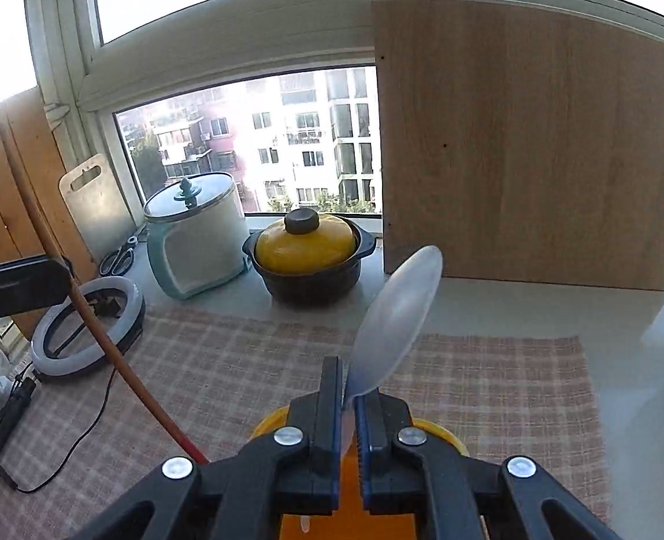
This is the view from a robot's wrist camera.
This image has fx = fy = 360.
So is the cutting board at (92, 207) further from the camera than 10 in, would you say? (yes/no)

Yes

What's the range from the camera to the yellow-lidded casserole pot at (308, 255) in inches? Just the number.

19.0

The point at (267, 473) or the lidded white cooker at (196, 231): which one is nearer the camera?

point at (267, 473)

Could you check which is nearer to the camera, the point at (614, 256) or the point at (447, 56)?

point at (447, 56)

